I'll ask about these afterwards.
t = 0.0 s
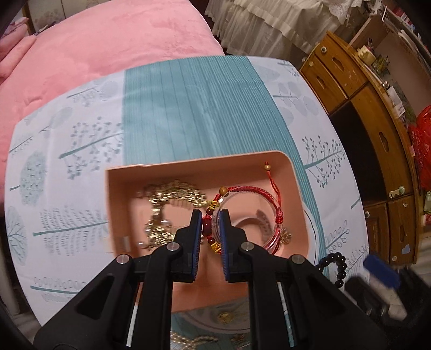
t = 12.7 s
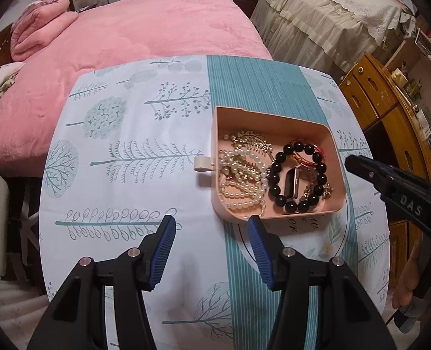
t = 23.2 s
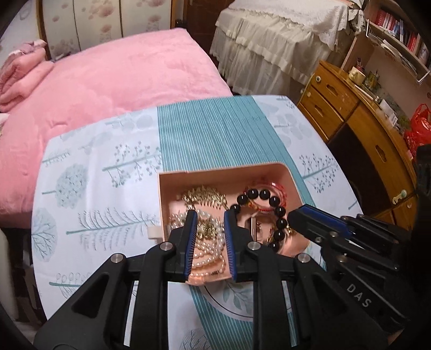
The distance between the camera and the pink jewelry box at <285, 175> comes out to 10 in.
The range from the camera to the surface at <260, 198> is 9 in.
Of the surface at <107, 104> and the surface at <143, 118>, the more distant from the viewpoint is the surface at <107, 104>.
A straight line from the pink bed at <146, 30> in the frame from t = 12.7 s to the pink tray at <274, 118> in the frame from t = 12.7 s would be 33 in long.
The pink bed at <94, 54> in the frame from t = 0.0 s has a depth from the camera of 16 in.
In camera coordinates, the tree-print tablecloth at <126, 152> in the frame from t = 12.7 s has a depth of 9 in.
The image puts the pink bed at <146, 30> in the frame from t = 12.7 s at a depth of 23 in.
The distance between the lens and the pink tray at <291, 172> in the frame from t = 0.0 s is 7 in.
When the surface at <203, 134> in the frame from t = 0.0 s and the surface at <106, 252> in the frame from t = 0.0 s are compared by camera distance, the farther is the surface at <203, 134> in the frame from t = 0.0 s.
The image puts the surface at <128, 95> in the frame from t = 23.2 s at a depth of 23 in.
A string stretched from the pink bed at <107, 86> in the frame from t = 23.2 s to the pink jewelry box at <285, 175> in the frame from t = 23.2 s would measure 33 in.
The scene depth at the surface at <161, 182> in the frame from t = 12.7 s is 9 in.
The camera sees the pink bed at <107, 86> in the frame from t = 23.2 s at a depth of 24 in.
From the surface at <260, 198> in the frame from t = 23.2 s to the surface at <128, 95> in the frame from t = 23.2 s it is 26 in.
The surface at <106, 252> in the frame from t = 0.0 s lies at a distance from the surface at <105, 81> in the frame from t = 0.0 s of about 11 in.
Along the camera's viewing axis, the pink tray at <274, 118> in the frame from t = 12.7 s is 9 in out.
